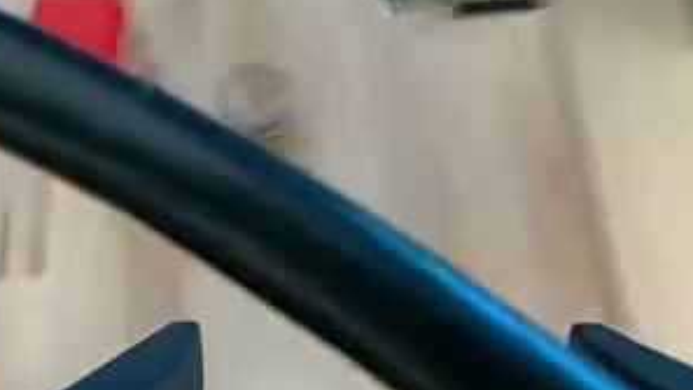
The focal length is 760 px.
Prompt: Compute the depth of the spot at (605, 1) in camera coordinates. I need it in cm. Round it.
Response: Seen from the camera, the spot at (605, 1) lies at a depth of 30 cm.

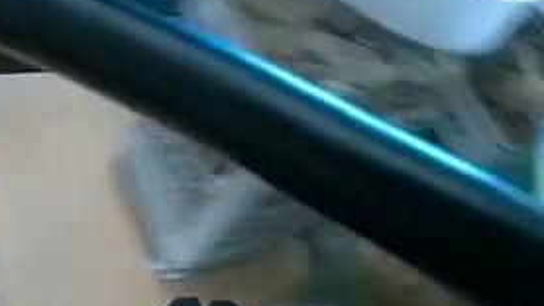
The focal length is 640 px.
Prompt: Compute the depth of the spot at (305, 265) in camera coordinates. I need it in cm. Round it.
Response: Seen from the camera, the spot at (305, 265) lies at a depth of 18 cm.

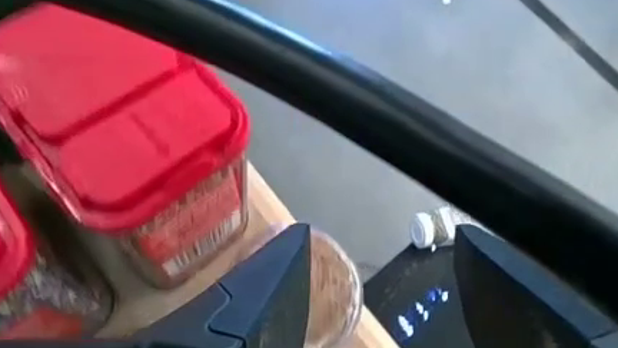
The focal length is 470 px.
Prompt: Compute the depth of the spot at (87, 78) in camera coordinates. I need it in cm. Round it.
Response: Seen from the camera, the spot at (87, 78) lies at a depth of 12 cm.

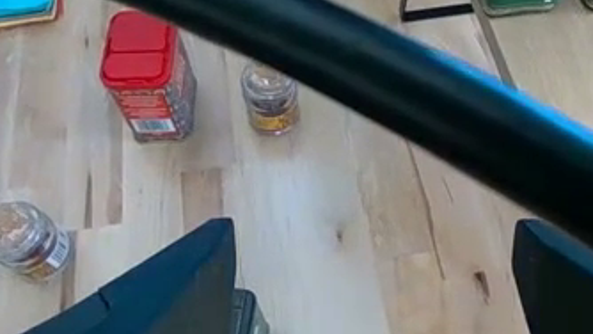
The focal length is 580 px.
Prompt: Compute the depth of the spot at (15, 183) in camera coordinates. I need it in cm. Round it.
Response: Seen from the camera, the spot at (15, 183) lies at a depth of 45 cm.

